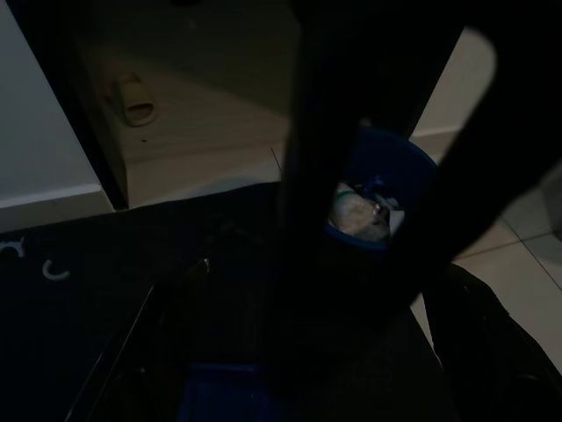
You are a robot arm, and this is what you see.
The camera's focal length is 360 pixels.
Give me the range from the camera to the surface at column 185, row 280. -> 0.091 m.
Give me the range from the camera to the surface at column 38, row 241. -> 0.794 m.
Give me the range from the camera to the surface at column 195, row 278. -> 0.100 m.
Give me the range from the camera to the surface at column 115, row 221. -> 0.836 m.
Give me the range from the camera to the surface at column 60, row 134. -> 0.680 m.
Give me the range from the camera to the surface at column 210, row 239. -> 0.823 m.
